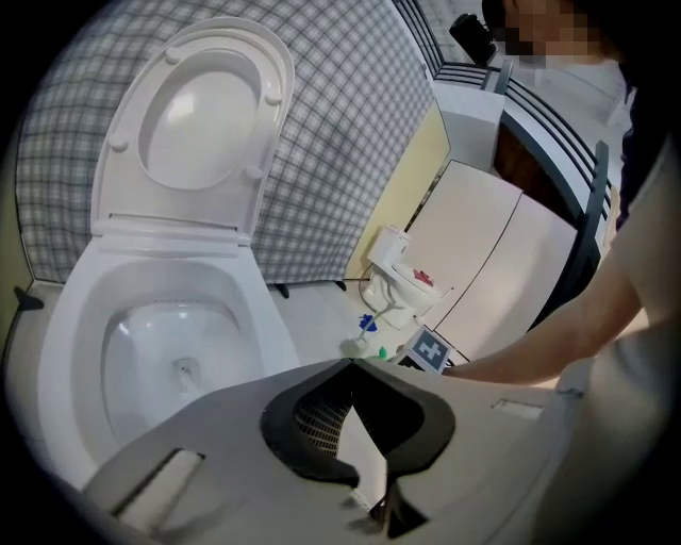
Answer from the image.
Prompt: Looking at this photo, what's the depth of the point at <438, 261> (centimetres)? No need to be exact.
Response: The camera is 154 centimetres from the point at <438, 261>.

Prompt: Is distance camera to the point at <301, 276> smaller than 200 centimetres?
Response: yes

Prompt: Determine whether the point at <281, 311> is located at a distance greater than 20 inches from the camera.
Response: yes

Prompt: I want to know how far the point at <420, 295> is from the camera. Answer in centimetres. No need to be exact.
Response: I'd say 106 centimetres.

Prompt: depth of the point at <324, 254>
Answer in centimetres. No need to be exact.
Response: Approximately 105 centimetres.

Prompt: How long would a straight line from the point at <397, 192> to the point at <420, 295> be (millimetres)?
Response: They're about 818 millimetres apart.

